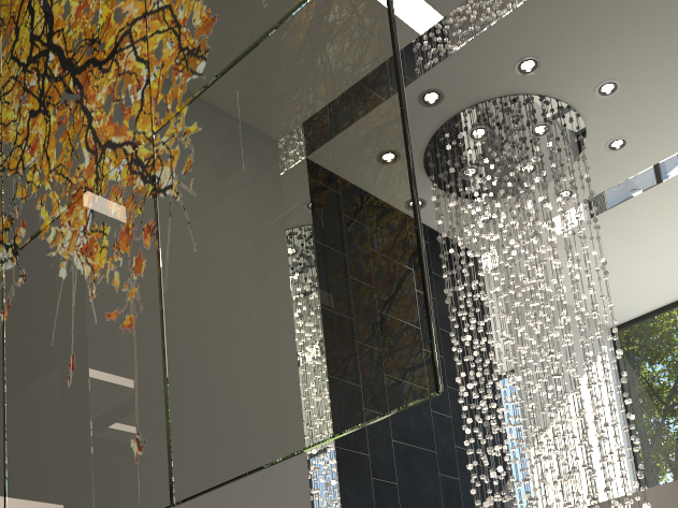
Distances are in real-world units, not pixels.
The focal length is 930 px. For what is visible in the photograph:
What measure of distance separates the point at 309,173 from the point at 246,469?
0.36 meters

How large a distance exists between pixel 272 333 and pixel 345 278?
0.13 metres

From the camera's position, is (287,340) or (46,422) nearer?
(287,340)

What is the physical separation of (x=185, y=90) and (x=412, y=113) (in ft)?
20.2

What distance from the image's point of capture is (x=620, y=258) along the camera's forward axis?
9.63m

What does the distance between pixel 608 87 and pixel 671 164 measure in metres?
1.24

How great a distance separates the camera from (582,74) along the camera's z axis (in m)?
7.30

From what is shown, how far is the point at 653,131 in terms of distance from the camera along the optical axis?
7.93m

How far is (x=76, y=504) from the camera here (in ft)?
4.44

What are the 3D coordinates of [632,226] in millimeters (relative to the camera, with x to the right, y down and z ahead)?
(2778, -261, 9122)

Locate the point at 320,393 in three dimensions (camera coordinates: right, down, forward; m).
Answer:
(-0.02, 0.15, 1.05)

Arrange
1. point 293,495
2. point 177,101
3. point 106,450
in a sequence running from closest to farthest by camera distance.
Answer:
point 106,450, point 177,101, point 293,495

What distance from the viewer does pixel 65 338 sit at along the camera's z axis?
1505 millimetres

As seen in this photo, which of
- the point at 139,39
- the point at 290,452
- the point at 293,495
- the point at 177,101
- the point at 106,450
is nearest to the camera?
the point at 290,452

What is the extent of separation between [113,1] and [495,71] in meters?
5.79

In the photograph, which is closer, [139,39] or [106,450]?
[106,450]

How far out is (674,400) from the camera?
1015 cm

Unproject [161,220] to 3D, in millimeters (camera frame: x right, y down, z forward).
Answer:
(-249, -41, 1393)

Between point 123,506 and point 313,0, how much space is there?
693mm

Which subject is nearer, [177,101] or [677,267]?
[177,101]

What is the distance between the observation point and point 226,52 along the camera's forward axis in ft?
4.56

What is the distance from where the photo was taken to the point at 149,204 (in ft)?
4.69

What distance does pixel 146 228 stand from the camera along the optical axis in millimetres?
1417
